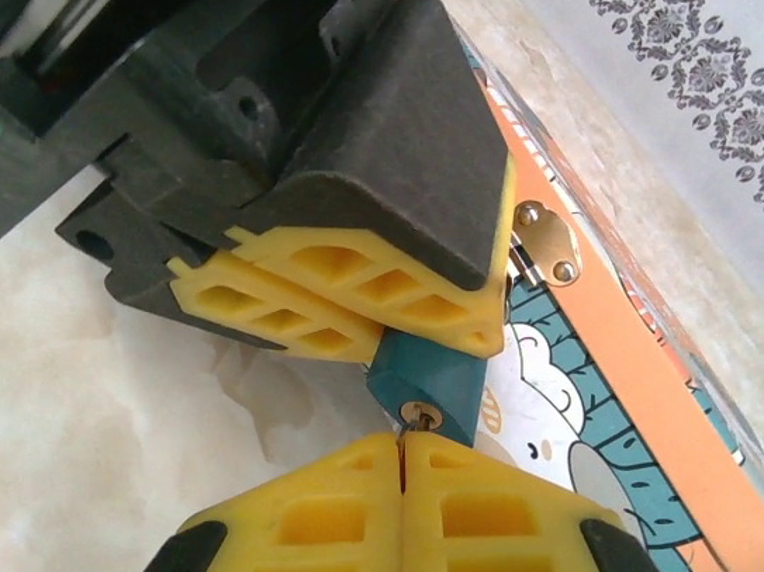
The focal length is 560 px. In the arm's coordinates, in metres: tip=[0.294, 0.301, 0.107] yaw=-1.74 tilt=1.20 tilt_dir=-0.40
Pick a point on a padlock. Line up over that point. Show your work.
Padlock: pixel (436, 385)
Going straight down, the gripper lands at: (227, 563)
Gap right in the picture ≈ 0.007 m
Gap up in the picture ≈ 0.015 m
Picture right, in the arm's axes = (cos(yaw), sin(yaw)) = (cos(-1.74), sin(-1.74)) = (-0.168, -0.986)
Picture up, in the arm's axes = (-sin(yaw), cos(yaw)) = (0.986, -0.168)
Move = gap right × picture right + gap up × picture up = 0.007 × (-0.168, -0.986) + 0.015 × (0.986, -0.168) = (0.014, -0.009) m
Target = tip + move = (0.294, 0.301) + (0.014, -0.009) = (0.308, 0.292) m
Distance to move = √(0.014² + (-0.009)²) = 0.017 m
Lined up before moving (within 0.02 m)? 0.017 < 0.02, so yes
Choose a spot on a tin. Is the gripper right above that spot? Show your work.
Tin: pixel (607, 391)
Going straight down, the gripper lands at: (227, 563)
Gap right in the picture ≈ 0.056 m
Gap up in the picture ≈ 0.026 m
Picture right, in the arm's axes = (cos(yaw), sin(yaw)) = (cos(-1.74), sin(-1.74)) = (-0.168, -0.986)
Picture up, in the arm's axes = (-sin(yaw), cos(yaw)) = (0.986, -0.168)
Move = gap right × picture right + gap up × picture up = 0.056 × (-0.168, -0.986) + 0.026 × (0.986, -0.168) = (0.016, -0.060) m
Target = tip + move = (0.294, 0.301) + (0.016, -0.060) = (0.310, 0.241) m
Distance to move = √(0.016² + (-0.060)²) = 0.062 m
Lined up (within 0.02 m)? 0.062 ≥ 0.02, so no
